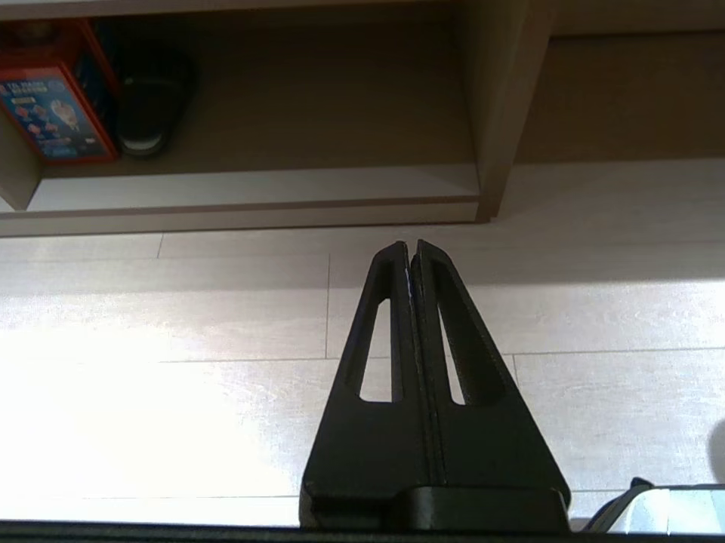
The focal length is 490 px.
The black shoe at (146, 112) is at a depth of 87cm.
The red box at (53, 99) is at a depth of 79cm.
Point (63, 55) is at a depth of 76cm.
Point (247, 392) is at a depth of 74cm.
